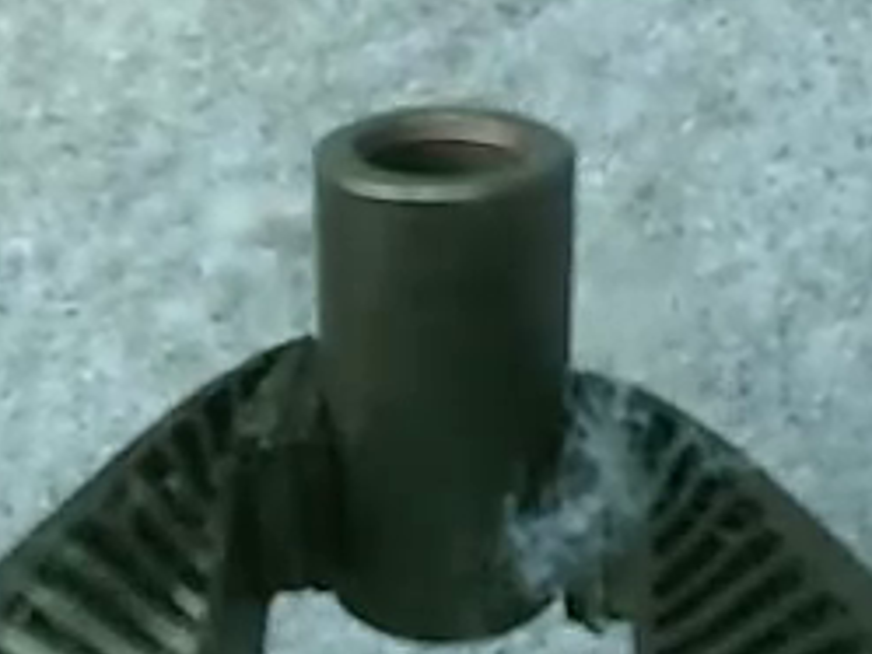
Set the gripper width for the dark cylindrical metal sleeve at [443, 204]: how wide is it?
Roughly 17 millimetres

